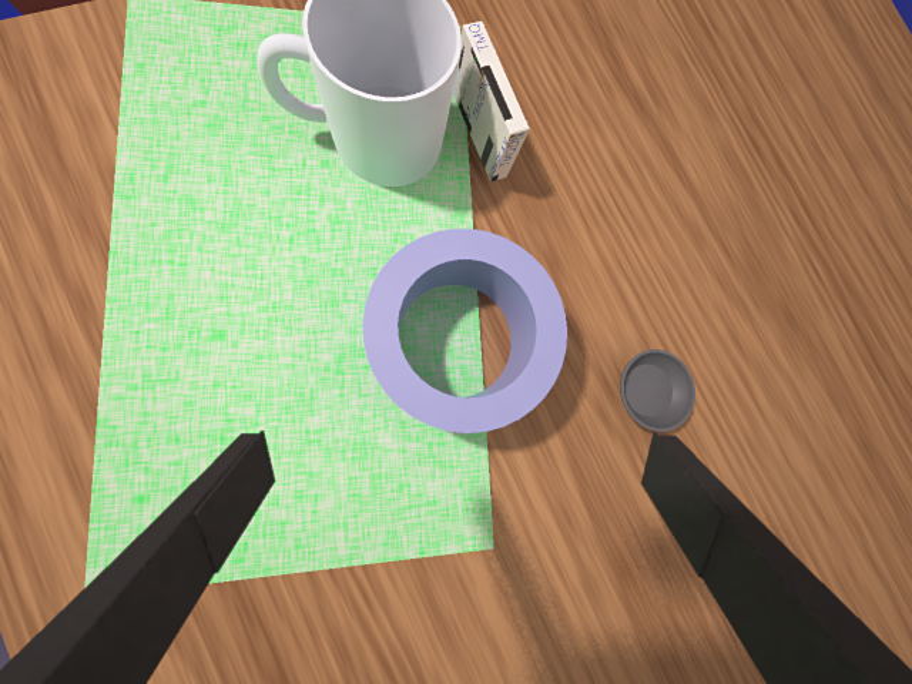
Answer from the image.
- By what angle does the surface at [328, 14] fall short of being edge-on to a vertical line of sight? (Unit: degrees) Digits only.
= 0
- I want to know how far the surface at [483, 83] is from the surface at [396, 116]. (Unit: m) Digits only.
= 0.073
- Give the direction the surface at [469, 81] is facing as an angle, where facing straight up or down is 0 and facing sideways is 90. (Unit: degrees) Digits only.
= 90
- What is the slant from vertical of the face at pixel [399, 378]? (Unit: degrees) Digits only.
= 90
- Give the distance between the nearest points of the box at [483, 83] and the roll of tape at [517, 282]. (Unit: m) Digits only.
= 0.062
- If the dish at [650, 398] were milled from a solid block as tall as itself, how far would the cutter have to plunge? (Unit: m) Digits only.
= 0.010
